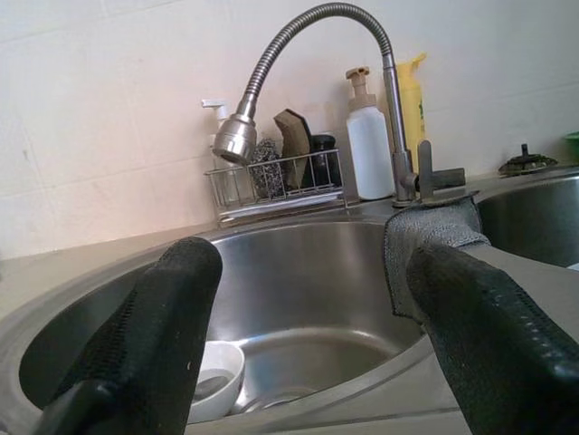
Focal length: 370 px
**Question:** Please verify whether the lens is less than 1.3 m from the point at (288,101). True or false?
**Answer:** True

**Question:** Of the point at (278,410) and the point at (488,177), which has the smaller depth?
**Answer:** The point at (278,410)

**Question:** Is there a bowl in this image? True or false?
**Answer:** True

